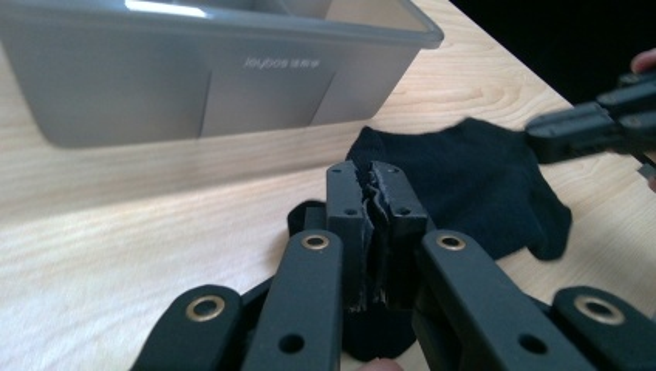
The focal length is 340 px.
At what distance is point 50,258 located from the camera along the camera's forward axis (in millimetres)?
130

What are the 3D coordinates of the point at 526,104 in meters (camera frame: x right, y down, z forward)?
(0.255, -0.104, 0.428)

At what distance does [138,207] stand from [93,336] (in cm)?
5.7

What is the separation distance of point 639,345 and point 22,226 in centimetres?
18.8

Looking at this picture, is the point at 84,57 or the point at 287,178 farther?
the point at 287,178

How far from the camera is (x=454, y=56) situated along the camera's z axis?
0.438 m

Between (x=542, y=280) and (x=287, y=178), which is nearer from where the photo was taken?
(x=287, y=178)

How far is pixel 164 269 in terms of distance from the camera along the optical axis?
0.143 meters

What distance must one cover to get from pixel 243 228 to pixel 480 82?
36.9 centimetres

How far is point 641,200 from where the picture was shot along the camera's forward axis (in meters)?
0.373

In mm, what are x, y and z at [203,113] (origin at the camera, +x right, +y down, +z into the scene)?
(-66, -38, 177)

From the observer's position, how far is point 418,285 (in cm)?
8.3

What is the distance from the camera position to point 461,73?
40.9 centimetres

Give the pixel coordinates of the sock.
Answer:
(472,181)

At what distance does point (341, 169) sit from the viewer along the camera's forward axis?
0.345ft

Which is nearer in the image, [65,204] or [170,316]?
[170,316]

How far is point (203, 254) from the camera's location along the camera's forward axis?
0.153 m

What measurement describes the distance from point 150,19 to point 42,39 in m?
0.036
